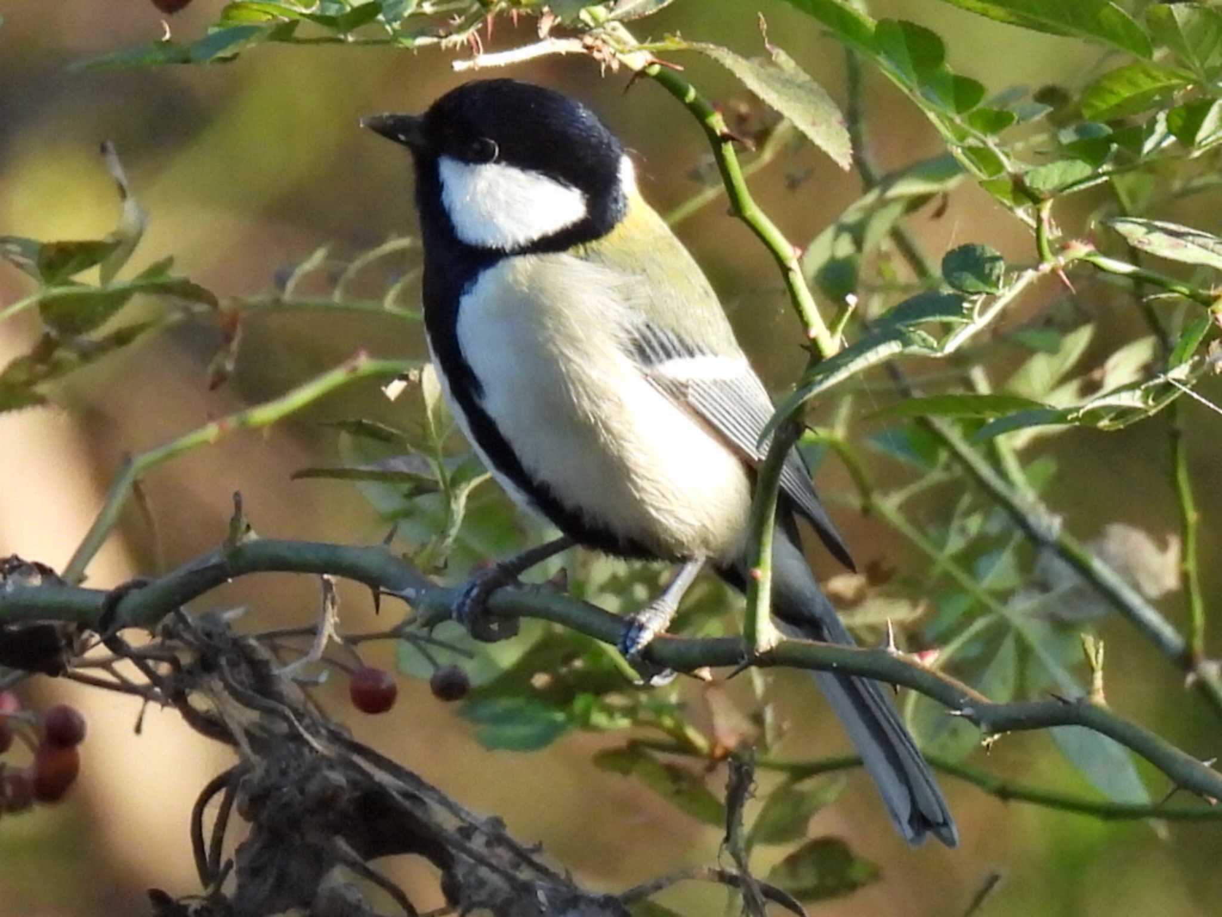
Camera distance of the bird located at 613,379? Approximately 0.395 m.
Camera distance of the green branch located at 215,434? Approximately 0.371 m.
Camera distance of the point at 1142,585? Approximately 0.436 m.
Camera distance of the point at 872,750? Approximately 0.417 m.
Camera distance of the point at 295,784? Approximately 0.330 m.
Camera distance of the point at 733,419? Approximately 0.412 m.
